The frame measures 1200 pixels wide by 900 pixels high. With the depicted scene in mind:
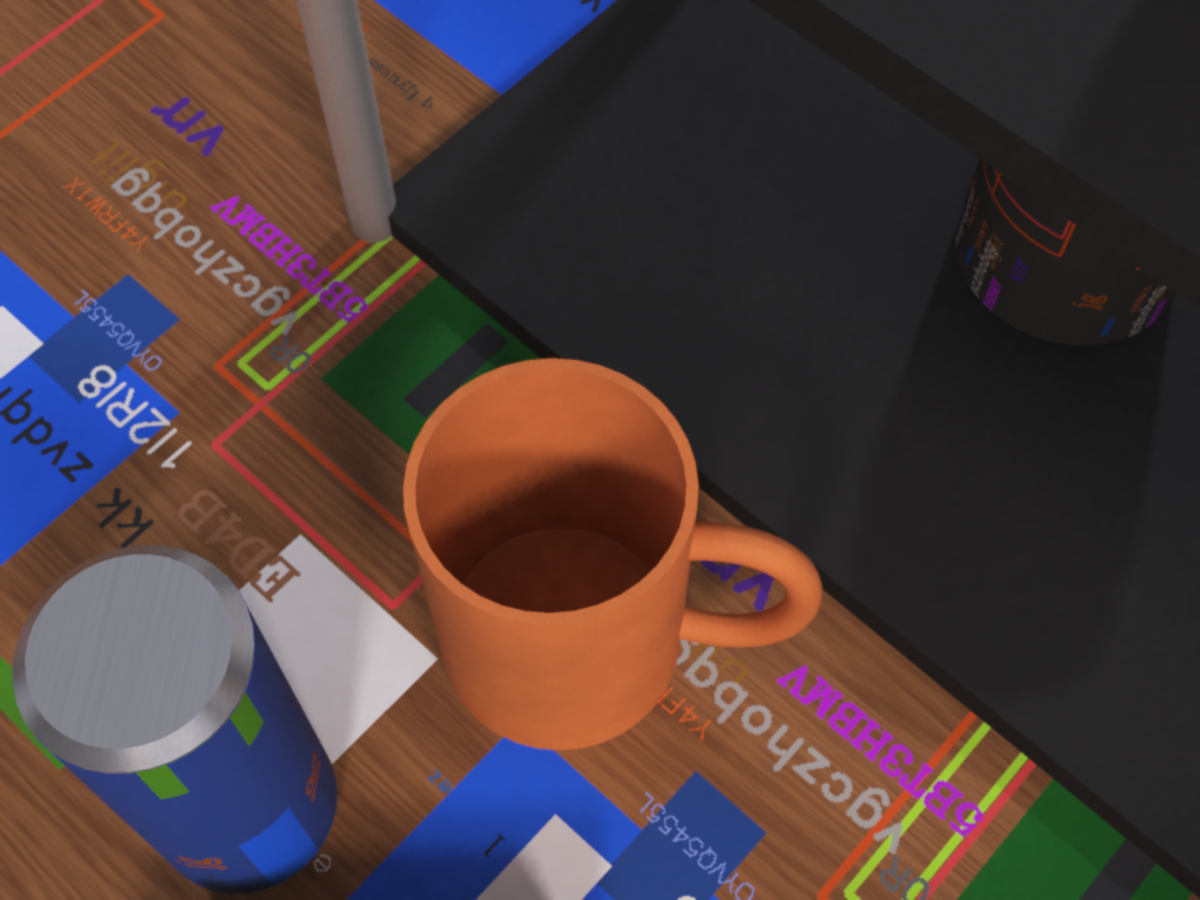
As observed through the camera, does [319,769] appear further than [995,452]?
No

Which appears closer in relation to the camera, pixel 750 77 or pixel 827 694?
pixel 827 694

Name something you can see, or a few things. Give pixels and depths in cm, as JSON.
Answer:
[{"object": "mug", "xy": [573, 534], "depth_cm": 50.6}]

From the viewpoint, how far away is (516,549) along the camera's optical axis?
504 millimetres

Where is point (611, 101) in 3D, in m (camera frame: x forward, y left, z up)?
(0.574, -0.004, 0.125)

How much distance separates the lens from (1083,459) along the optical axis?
50.9cm

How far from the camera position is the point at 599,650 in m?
0.41

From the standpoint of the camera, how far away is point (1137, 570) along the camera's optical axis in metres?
0.49

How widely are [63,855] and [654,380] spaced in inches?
9.04

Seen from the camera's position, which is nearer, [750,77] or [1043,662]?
[1043,662]

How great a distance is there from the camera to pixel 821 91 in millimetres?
576

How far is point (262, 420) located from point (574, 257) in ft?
0.39

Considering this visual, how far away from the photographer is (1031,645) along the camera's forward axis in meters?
0.48

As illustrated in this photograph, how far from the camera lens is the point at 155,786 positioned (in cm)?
35.5

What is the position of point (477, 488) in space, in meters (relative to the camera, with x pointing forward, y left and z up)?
(0.460, 0.035, -0.011)

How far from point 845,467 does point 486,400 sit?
0.455ft

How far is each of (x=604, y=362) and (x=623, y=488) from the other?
70 millimetres

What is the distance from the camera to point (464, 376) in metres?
0.54
